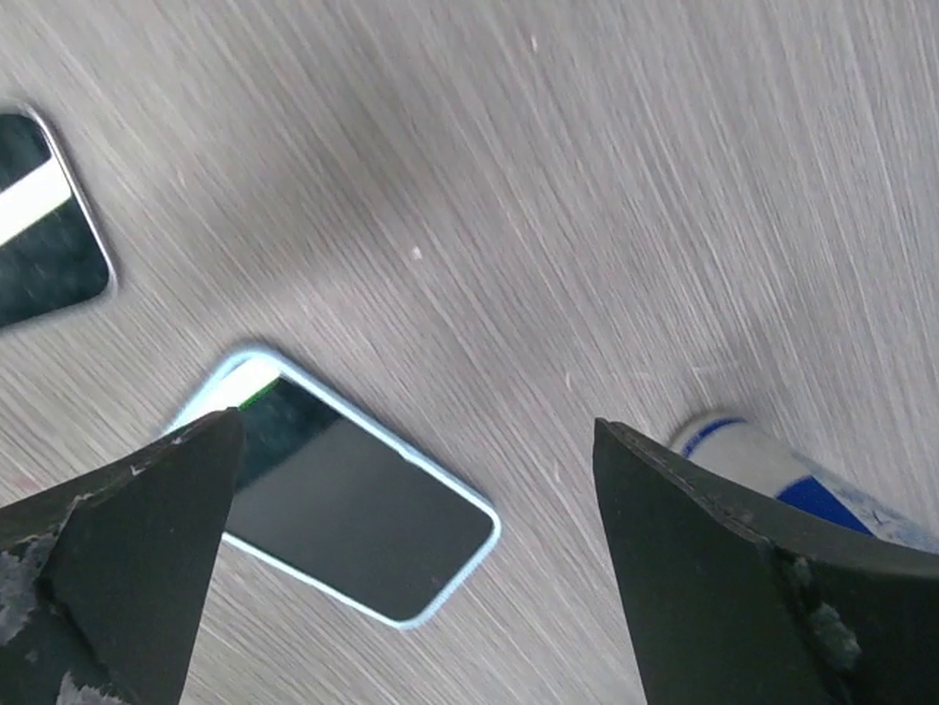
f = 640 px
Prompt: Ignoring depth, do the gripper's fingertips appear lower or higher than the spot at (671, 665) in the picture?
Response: Higher.

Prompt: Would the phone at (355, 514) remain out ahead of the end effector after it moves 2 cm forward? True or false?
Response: True.

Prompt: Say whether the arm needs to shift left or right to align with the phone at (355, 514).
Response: Left.

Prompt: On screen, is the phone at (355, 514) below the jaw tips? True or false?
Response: True.

